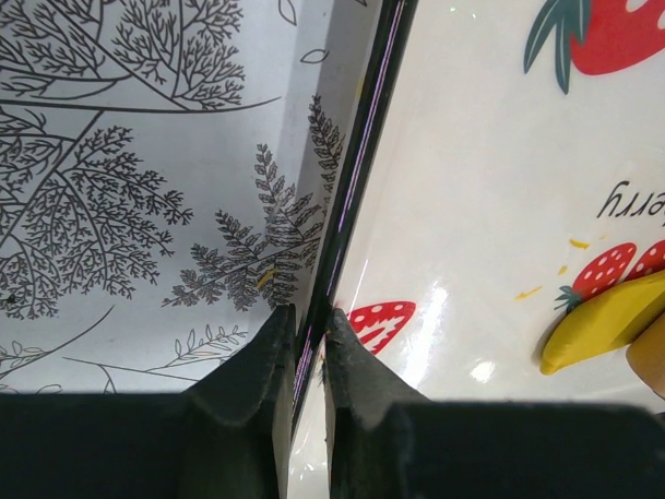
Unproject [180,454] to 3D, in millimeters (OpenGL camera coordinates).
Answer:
(-10, -14, -31)

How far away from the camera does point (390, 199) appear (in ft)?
0.469

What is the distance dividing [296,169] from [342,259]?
0.106 ft

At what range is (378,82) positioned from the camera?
4.67 inches

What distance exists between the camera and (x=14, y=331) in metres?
0.118

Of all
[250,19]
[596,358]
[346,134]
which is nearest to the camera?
[250,19]

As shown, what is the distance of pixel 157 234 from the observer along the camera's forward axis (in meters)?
0.119

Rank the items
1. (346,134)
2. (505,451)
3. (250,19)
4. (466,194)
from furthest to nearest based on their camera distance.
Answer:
(466,194) → (346,134) → (250,19) → (505,451)

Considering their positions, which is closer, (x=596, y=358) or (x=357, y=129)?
(x=357, y=129)

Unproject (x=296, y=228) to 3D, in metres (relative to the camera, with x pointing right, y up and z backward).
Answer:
(-0.011, 0.006, -0.136)

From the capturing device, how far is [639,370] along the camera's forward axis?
0.816ft

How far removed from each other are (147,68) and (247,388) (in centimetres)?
6.9

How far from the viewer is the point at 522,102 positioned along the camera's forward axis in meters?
0.141

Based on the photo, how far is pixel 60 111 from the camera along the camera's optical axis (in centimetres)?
9.5

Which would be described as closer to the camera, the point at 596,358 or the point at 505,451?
the point at 505,451

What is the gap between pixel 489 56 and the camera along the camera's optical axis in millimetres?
128

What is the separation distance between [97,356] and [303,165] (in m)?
0.081

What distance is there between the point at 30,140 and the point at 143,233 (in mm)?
33

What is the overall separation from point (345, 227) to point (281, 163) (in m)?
0.028

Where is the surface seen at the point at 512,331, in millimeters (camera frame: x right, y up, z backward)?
(81, -37, -215)

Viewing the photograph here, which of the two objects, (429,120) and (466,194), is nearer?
(429,120)

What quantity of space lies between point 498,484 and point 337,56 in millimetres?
103

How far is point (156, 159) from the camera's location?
0.357 feet
